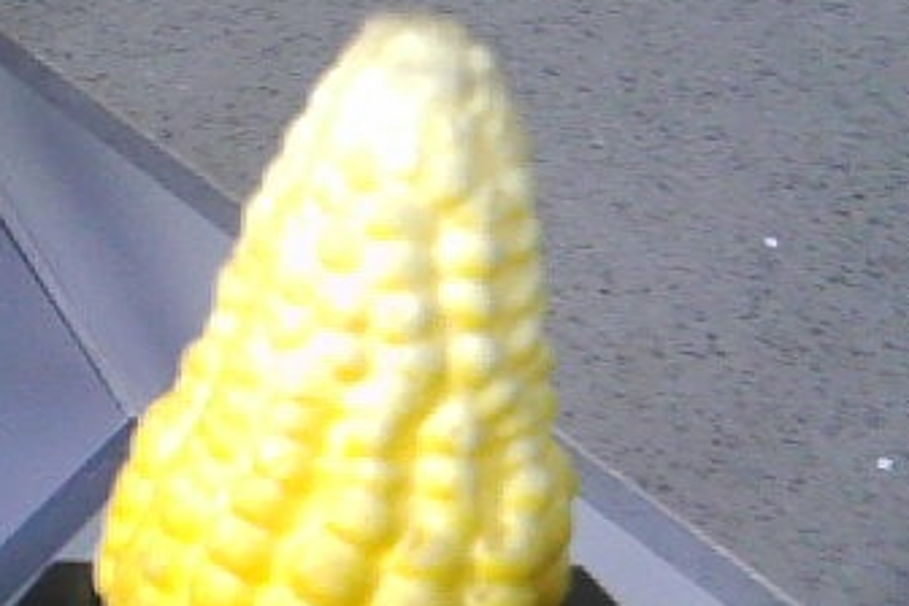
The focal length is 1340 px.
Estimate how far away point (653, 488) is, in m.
0.440
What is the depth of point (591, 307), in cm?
47.5
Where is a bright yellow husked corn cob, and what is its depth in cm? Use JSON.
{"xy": [336, 545], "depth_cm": 9.8}
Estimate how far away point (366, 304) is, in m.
0.096
